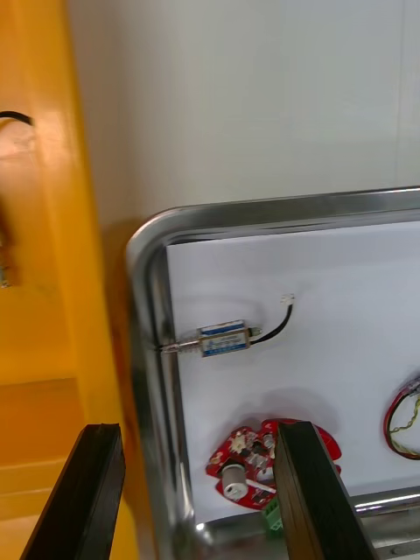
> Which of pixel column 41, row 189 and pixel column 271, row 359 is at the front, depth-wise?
pixel column 41, row 189
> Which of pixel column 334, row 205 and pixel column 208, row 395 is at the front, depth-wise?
pixel column 334, row 205
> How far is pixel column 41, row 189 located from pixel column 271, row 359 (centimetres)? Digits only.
17.4
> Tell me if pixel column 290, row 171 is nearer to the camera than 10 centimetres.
no
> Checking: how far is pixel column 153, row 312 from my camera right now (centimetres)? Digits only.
19.8
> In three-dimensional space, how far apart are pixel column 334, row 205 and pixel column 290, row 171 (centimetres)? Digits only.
3.9
